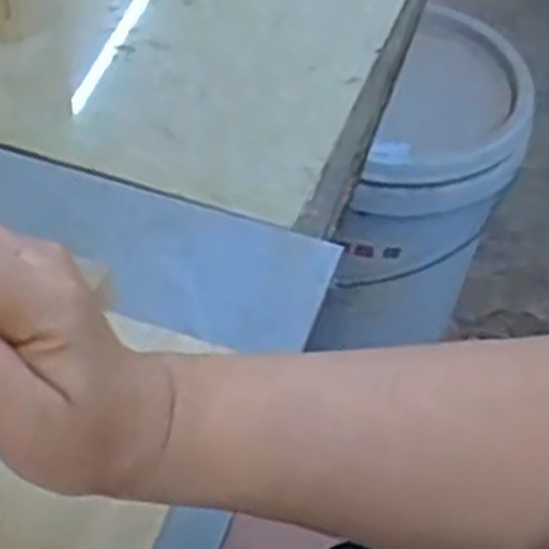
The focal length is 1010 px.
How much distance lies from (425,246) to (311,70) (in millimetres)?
543

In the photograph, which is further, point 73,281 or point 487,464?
point 487,464

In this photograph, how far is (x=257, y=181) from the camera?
1.876ft

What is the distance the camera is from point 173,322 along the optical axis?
520 millimetres

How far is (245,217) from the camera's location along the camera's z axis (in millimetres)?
550

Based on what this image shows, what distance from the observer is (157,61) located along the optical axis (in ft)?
2.055

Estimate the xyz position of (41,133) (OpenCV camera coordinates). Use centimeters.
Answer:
(-13.7, -8.3, 58.3)

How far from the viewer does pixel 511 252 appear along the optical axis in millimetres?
1466

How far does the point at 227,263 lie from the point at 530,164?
108.0 centimetres

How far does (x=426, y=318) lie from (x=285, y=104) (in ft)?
2.334

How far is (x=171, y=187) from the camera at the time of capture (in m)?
0.564

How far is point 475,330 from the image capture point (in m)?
1.398

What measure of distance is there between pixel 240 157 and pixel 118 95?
0.282 ft

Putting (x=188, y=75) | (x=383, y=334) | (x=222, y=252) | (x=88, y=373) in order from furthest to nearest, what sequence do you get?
(x=383, y=334), (x=188, y=75), (x=222, y=252), (x=88, y=373)

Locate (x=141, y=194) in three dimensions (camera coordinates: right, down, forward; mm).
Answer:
(-74, -45, 559)

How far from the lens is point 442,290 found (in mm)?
1240

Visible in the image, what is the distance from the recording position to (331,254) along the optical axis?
20.86 inches

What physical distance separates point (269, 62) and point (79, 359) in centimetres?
37.8

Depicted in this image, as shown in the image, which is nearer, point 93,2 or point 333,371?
point 333,371

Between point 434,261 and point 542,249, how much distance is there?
1.285 feet

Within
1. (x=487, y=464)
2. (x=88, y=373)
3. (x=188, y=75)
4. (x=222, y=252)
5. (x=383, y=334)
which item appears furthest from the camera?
(x=383, y=334)

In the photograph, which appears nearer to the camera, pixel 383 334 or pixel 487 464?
pixel 487 464

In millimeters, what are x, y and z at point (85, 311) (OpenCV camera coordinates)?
(-56, 11, 298)
